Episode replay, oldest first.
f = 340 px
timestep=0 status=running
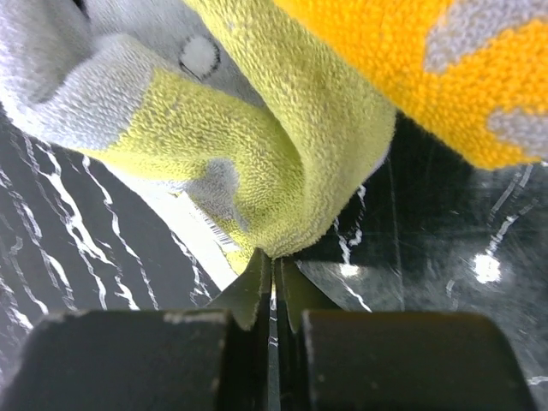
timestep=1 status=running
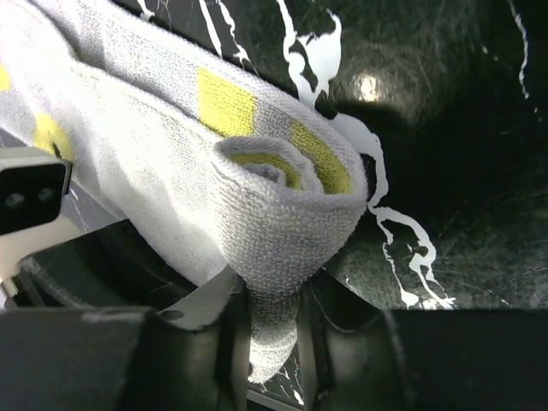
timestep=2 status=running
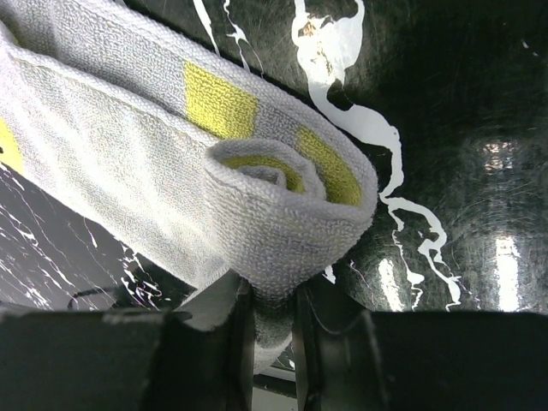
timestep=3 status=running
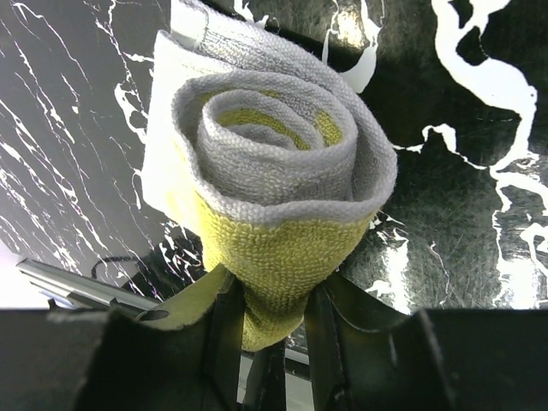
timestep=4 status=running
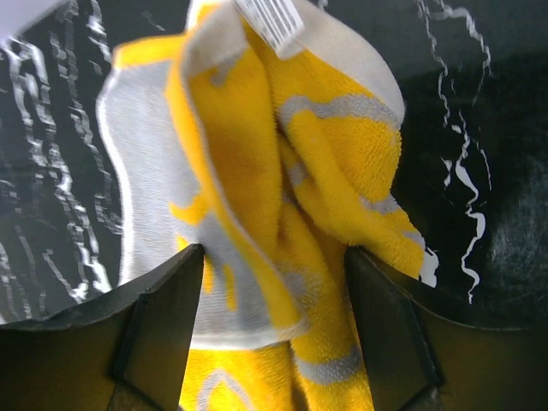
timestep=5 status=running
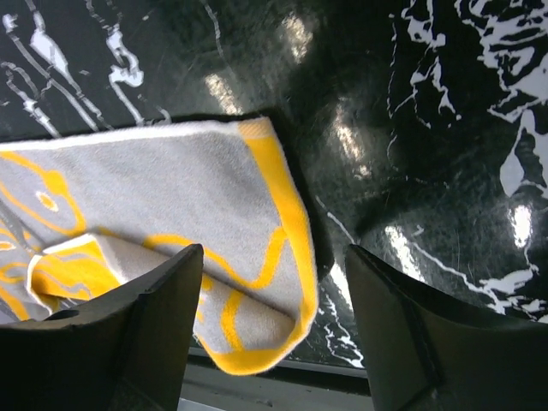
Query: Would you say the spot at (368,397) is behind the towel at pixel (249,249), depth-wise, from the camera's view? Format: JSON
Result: {"result": true}
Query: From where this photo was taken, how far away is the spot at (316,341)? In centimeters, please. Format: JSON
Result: {"result_cm": 23.4}
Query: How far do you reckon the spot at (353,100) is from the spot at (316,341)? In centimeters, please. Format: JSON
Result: {"result_cm": 17.8}
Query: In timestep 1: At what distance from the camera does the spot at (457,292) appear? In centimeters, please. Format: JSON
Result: {"result_cm": 12.1}
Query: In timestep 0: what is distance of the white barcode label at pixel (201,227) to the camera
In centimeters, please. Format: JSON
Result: {"result_cm": 13.9}
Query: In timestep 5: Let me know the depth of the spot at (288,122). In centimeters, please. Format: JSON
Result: {"result_cm": 12.6}
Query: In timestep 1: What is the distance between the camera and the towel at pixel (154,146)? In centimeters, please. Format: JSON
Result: {"result_cm": 17.1}
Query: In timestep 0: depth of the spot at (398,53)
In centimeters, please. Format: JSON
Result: {"result_cm": 5.9}
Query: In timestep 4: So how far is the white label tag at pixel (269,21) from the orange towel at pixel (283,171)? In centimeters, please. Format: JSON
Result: {"result_cm": 5.7}
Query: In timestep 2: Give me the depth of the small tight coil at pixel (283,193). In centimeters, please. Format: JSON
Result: {"result_cm": 9.5}
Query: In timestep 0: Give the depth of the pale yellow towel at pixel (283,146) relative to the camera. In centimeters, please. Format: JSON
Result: {"result_cm": 10.7}
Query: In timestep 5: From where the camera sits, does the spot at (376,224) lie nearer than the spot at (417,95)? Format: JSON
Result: {"result": false}
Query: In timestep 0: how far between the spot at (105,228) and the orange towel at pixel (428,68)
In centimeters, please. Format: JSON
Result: {"result_cm": 19.8}
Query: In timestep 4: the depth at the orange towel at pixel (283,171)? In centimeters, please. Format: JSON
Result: {"result_cm": 13.8}
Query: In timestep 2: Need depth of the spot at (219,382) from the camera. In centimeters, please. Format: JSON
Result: {"result_cm": 6.6}
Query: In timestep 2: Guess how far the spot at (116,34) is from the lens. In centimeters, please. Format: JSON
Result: {"result_cm": 12.6}
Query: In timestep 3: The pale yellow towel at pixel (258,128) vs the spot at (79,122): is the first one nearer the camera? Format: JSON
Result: {"result": true}
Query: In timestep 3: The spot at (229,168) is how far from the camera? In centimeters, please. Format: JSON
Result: {"result_cm": 9.6}
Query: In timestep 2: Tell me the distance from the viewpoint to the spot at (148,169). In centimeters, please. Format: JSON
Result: {"result_cm": 16.0}
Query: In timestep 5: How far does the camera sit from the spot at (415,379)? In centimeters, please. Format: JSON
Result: {"result_cm": 7.5}
